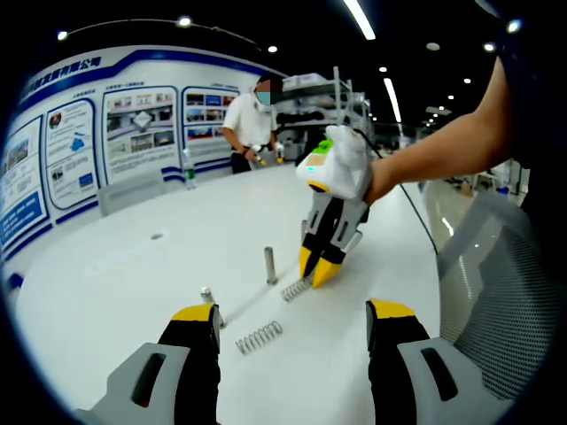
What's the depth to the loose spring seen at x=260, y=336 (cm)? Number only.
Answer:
17.7
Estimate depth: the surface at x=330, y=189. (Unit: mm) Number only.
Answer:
197
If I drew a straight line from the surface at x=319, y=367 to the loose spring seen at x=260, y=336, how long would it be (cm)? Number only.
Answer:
7.4
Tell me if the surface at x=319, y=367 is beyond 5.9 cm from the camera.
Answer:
yes
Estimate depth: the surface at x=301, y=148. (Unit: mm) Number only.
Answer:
2375
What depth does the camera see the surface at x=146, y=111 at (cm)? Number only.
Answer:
135.5
